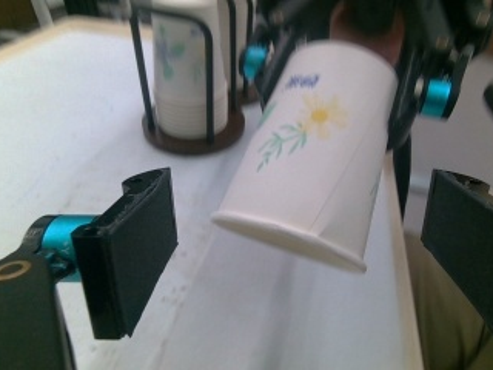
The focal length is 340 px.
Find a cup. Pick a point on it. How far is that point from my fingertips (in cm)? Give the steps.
Where the fingertips would meet: at (298, 207), depth ≈ 11.4 cm
Cup: at (298, 202), depth ≈ 10.6 cm
Forward = object depth - fingertip depth = 10.6 - 11.4 = -0.8 cm
Right of the fingertips ≈ -0.1 cm
Down from the fingertips ≈ -0.2 cm
Straight-line distance = sqrt(forward^2 + right^2 + down^2) = sqrt((-0.8)^2 + (-0.1)^2 + (-0.2)^2) = 0.8 cm
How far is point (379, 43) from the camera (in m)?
0.174
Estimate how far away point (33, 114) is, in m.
0.360
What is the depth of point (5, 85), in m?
0.400
